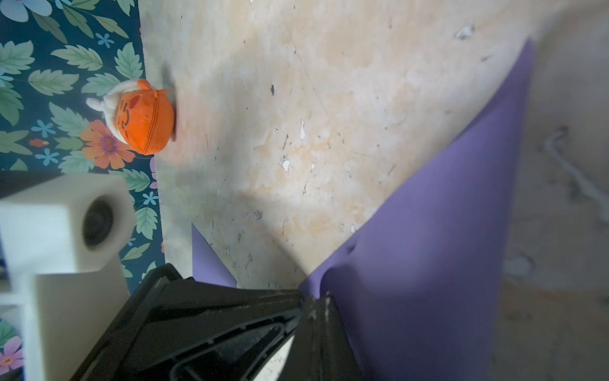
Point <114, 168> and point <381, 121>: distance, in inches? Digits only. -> 26.3
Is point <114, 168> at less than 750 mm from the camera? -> Yes.
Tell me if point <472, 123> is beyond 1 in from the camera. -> Yes.
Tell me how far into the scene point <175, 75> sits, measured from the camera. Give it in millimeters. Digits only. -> 301
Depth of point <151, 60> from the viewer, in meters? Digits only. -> 0.414
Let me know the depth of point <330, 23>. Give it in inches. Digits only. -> 4.0
